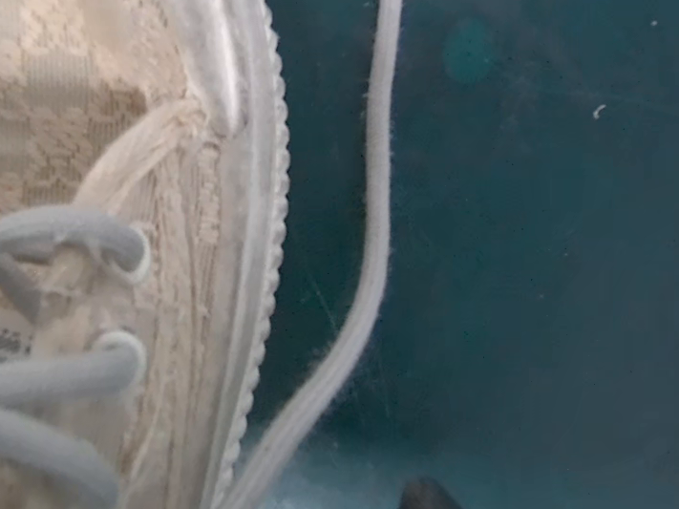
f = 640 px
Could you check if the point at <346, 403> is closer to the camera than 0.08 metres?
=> nope
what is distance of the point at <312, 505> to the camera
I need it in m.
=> 0.164 metres
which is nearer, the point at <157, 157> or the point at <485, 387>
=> the point at <157, 157>
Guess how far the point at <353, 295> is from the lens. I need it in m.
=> 0.164 metres
